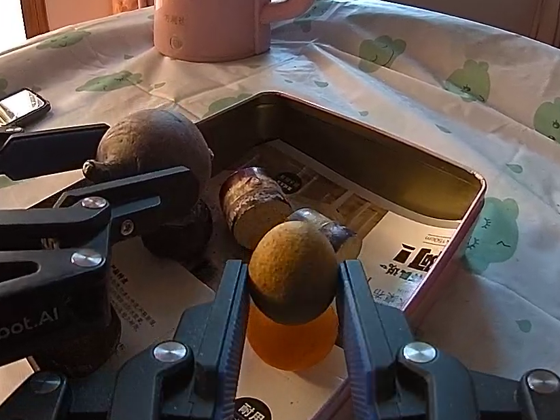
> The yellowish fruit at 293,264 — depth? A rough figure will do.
0.11 meters
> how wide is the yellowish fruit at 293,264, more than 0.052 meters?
No
